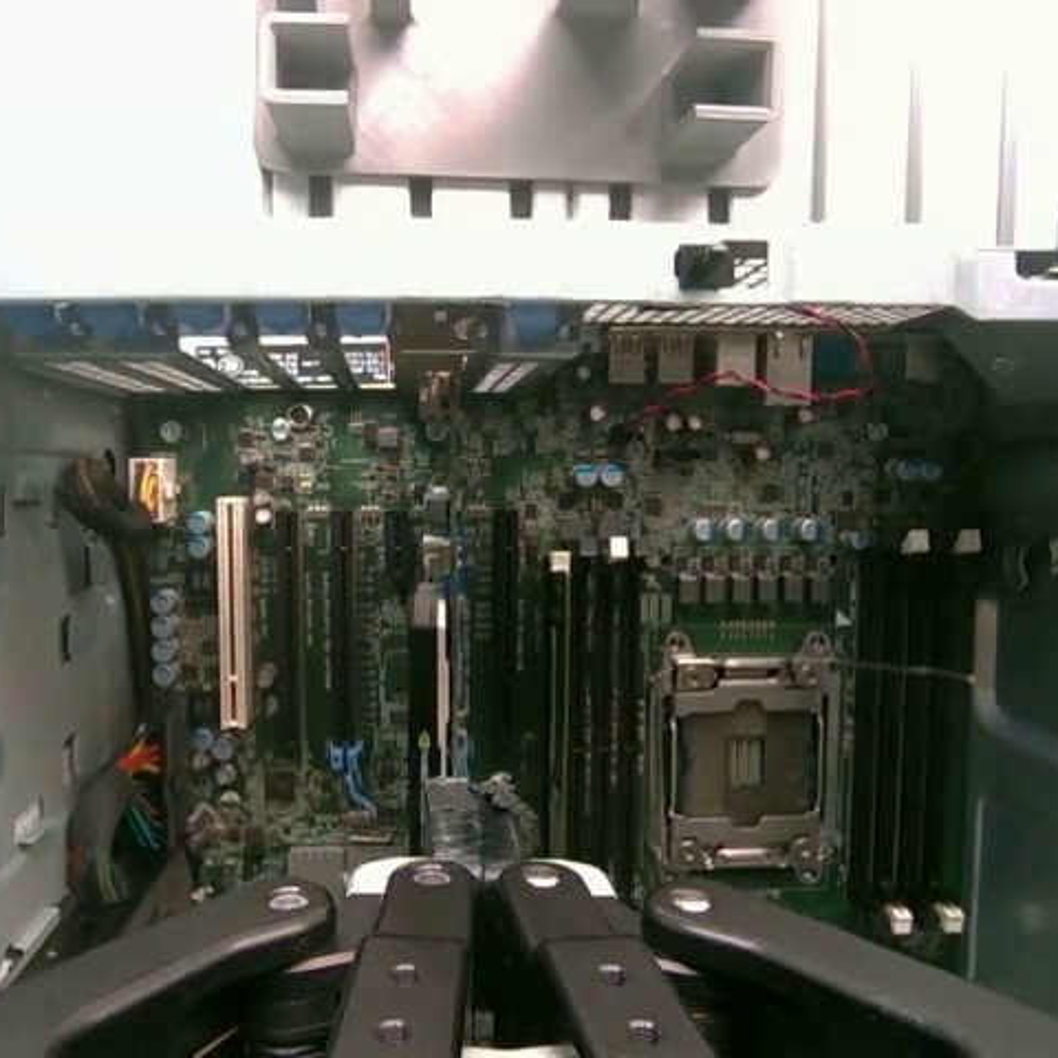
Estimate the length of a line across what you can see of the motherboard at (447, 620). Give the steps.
Physical size ≈ 30.8 cm
Edges: (151, 618), (949, 625)
Apparent size = sqrt((949 - 151)^2 + (625 - 618)^2) = 798 px
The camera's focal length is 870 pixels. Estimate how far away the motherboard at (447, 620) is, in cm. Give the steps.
Depth = focal length * physical size / apparent size = 870 * 30.8 / 798 = 33.6 cm
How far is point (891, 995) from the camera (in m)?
0.084
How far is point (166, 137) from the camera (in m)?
0.335
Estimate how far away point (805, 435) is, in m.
0.334
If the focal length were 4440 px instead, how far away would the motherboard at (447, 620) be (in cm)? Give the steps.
Depth = focal length * physical size / apparent size = 4440 * 30.8 / 798 = 171.4 cm
